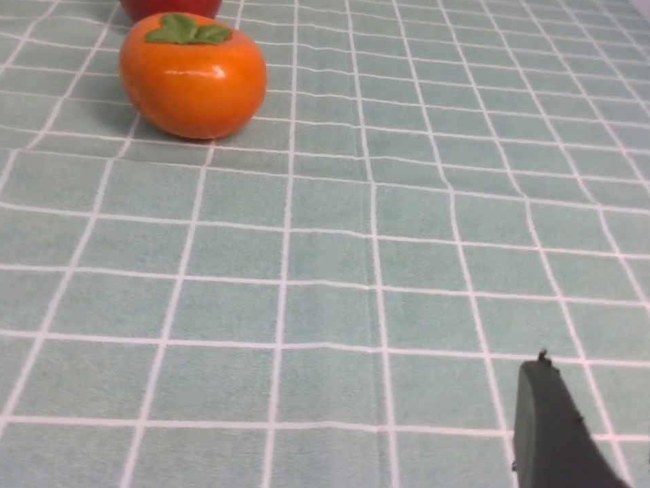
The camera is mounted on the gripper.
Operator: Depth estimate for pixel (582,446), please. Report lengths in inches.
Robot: 3in
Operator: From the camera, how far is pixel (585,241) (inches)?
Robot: 14in
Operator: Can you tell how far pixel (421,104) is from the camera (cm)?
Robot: 46cm
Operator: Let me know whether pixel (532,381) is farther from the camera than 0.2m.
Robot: no
